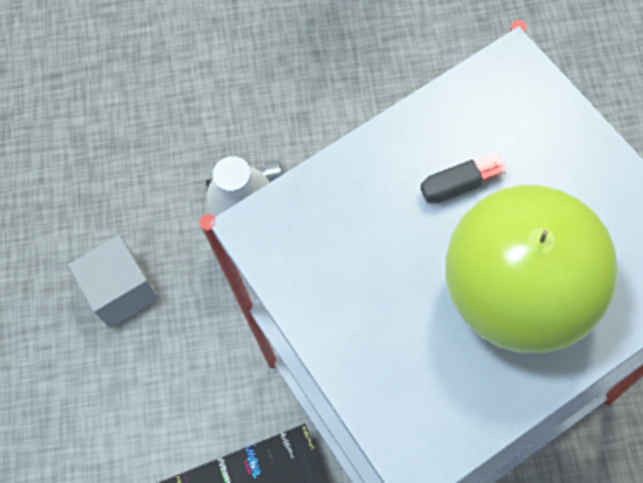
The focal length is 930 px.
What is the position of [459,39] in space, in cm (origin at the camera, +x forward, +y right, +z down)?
(95.4, 14.3, -21.0)

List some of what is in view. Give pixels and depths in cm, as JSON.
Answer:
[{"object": "block", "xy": [113, 281], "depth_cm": 82.5}, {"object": "plug", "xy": [461, 178], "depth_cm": 51.4}]

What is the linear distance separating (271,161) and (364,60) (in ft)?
0.508

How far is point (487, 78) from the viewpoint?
551 millimetres

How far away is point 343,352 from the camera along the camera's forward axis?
1.630 ft

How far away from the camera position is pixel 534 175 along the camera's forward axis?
0.527 meters

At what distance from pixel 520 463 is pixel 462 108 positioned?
0.379 m

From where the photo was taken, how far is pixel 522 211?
43.9 cm

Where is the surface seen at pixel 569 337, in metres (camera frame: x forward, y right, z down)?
(0.443, 0.117, 0.045)

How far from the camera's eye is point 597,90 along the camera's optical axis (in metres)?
0.923

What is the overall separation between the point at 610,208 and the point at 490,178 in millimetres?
68

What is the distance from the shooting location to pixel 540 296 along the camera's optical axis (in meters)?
0.427

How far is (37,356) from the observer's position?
860 mm

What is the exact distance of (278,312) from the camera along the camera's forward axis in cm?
50.7
